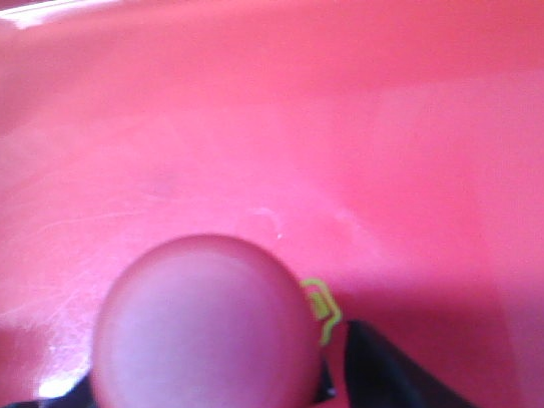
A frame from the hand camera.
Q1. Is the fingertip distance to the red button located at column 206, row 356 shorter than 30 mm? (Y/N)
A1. N.

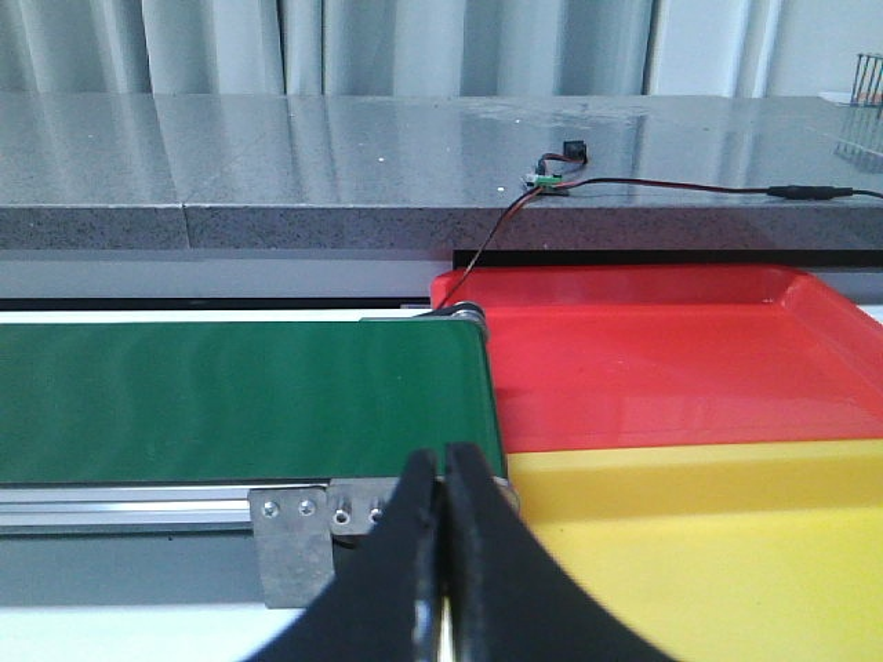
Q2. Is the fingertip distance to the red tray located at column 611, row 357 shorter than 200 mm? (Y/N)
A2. N.

